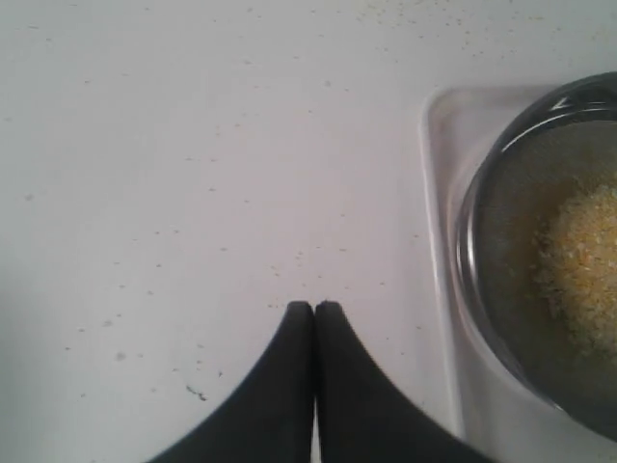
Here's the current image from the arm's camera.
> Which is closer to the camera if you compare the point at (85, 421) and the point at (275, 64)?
the point at (85, 421)
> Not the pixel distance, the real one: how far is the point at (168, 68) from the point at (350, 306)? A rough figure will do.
about 201 mm
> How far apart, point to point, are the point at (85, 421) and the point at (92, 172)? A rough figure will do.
about 148 mm
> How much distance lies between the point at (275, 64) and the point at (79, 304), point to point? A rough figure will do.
about 200 mm
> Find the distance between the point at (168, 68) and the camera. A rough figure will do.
about 327 mm
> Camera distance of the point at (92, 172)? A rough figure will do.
about 307 mm
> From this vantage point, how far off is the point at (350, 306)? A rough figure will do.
about 293 mm
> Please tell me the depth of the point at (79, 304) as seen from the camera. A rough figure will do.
about 286 mm
